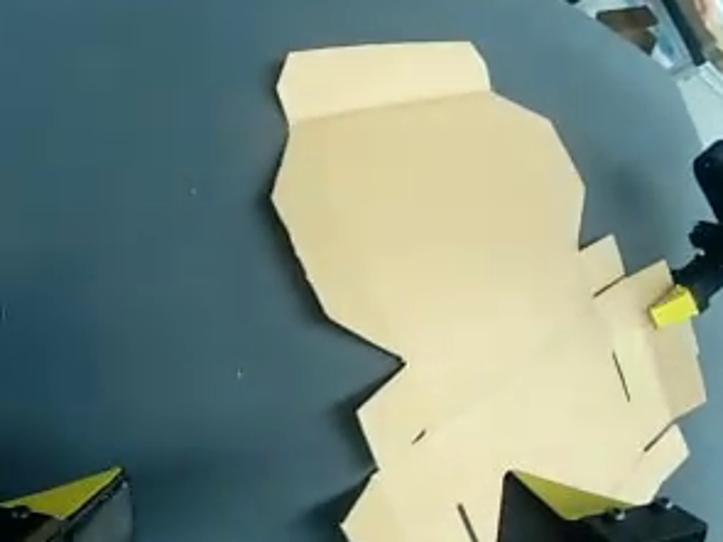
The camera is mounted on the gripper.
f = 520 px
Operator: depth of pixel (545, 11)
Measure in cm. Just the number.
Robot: 50.0
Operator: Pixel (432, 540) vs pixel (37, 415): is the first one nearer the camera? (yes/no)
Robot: No
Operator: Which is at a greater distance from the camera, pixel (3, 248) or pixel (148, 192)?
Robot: pixel (148, 192)
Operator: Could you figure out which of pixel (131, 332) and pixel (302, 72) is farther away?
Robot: pixel (302, 72)
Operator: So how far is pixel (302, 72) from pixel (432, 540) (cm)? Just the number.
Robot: 27.2
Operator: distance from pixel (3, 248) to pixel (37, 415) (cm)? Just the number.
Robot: 7.1
